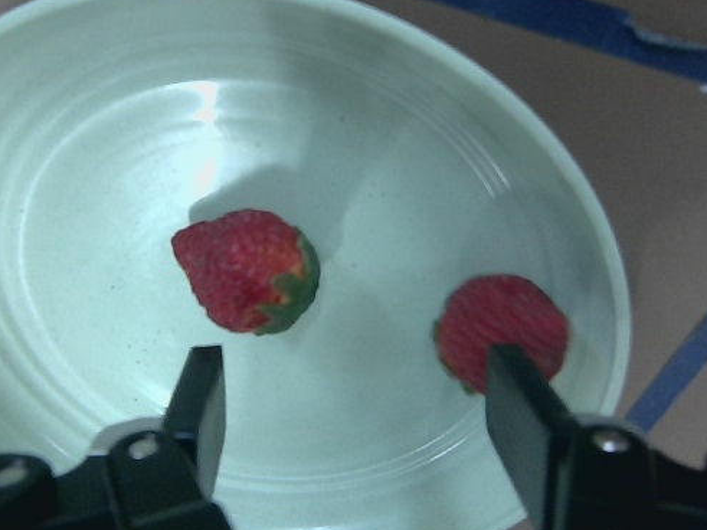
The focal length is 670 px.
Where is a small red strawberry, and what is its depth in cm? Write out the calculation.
Pixel: (249, 265)
Opposite edges: (224, 215), (283, 329)
Size in the image = sqrt((283 - 224)**2 + (329 - 215)**2) = 128 px
Real size ~ 3.3 cm
Distance = focal length * real size / size in the image = 670 * 3.3 / 128 = 17.3 cm
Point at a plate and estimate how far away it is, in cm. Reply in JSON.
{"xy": [125, 110], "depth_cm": 16.5}
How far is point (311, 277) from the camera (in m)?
0.173
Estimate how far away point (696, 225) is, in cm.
17.0
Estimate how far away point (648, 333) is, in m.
0.190
